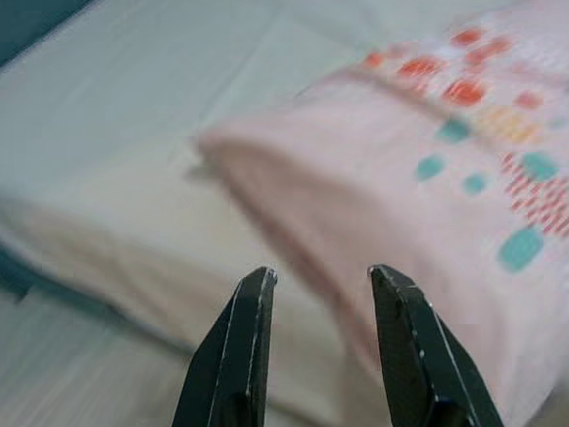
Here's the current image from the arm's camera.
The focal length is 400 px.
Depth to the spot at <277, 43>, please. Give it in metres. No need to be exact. 0.66 metres
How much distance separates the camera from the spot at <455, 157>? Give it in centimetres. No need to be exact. 31 centimetres
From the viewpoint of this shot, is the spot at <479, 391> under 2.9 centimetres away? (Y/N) N
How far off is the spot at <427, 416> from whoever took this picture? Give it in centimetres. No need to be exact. 7 centimetres
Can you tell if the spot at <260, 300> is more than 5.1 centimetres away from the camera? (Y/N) Y
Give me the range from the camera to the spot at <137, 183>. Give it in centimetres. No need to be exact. 50 centimetres
